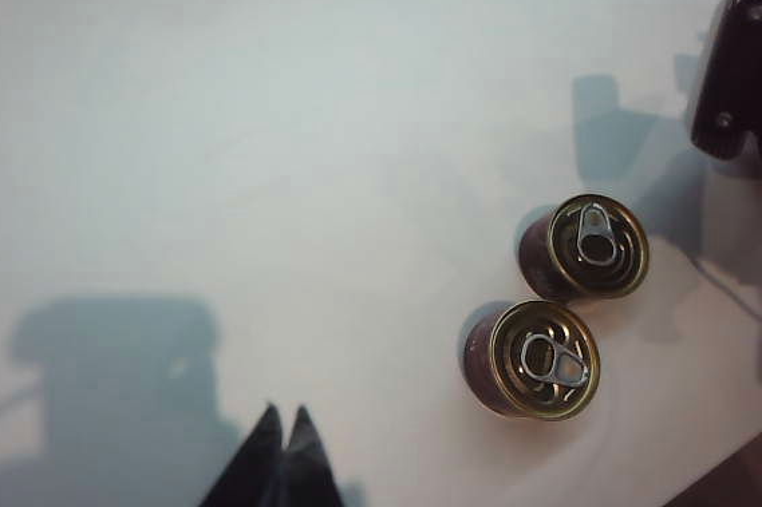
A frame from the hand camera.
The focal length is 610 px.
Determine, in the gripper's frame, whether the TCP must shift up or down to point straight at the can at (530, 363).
It's down in the gripper's frame.
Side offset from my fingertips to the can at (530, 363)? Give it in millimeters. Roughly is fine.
Just about 93 mm right.
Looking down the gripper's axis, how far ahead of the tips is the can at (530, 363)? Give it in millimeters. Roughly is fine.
142 mm or so.
